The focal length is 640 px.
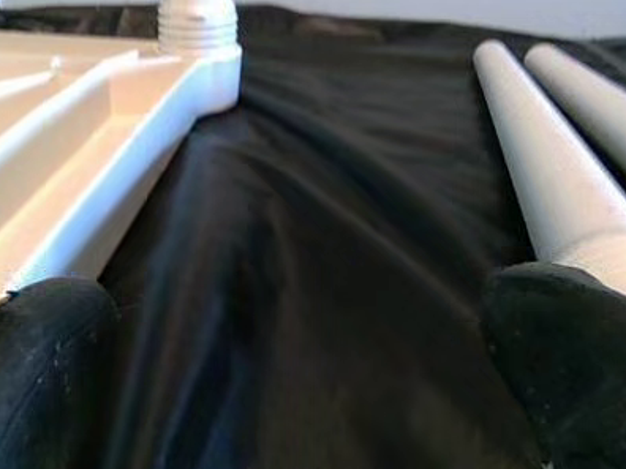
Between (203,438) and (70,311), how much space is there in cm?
7.1

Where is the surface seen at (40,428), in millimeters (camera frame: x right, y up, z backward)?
(-30, -21, -68)

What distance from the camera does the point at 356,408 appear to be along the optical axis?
152mm

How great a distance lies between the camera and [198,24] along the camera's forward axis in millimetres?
346

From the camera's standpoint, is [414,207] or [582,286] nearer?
[582,286]

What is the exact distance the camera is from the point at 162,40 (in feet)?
1.163

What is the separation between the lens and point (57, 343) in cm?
7.3

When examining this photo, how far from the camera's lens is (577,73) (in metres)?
0.384

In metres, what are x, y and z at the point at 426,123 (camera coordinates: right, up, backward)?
(0.064, 0.064, -0.380)

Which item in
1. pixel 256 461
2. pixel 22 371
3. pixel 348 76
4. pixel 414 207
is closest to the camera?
pixel 22 371

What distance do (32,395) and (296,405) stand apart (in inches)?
3.64

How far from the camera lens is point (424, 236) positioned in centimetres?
23.9

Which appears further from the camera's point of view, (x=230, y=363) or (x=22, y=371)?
(x=230, y=363)

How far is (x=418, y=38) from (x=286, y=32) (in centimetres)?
12.4

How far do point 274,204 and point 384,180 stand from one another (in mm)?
56

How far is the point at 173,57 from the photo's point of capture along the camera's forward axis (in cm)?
33.9

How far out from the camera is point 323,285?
0.203 metres

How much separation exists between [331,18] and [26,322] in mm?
583

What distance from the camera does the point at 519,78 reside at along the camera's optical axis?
0.388 meters

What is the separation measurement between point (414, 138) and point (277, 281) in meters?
0.180

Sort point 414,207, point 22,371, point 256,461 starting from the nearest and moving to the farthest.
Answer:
point 22,371
point 256,461
point 414,207

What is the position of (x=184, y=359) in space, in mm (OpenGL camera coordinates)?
(-33, -32, -162)

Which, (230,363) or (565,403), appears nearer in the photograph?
(565,403)
